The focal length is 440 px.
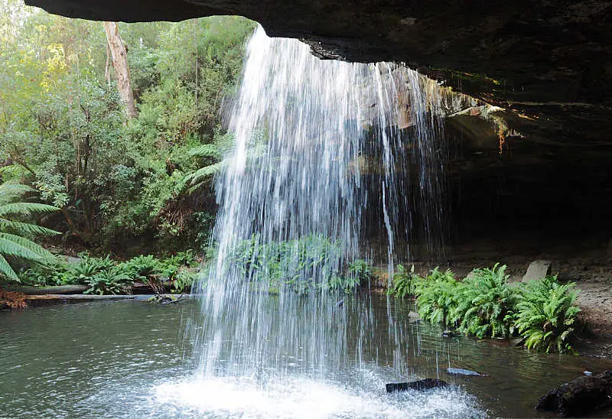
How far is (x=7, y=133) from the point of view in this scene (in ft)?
50.8

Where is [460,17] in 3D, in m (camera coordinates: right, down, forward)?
(1.12, -1.39, 3.20)

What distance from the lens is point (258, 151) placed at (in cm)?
1539

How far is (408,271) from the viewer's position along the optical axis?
1386 centimetres

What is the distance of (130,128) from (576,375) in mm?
17544

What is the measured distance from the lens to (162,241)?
57.6 feet

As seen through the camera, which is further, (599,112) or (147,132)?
(147,132)

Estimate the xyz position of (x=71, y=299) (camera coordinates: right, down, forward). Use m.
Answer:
(-6.27, 2.40, 11.88)

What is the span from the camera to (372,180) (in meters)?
14.1

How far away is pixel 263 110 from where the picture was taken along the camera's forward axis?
15.5 meters

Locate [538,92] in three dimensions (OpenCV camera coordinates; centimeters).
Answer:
(253, -127, 484)

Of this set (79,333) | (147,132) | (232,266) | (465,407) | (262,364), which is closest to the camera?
(465,407)

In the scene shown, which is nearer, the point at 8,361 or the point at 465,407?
the point at 465,407

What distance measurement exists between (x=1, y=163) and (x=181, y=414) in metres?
17.5

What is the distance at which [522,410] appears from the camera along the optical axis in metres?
4.66

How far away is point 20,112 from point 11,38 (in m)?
4.60

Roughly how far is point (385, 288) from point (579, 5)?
10.9 m

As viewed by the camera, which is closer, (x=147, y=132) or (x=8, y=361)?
(x=8, y=361)

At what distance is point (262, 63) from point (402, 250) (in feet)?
27.4

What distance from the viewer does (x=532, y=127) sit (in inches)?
298

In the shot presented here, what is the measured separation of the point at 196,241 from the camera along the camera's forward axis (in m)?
17.5

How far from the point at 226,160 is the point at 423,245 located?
7.73 meters

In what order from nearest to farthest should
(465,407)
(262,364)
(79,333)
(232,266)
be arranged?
(465,407) → (262,364) → (79,333) → (232,266)
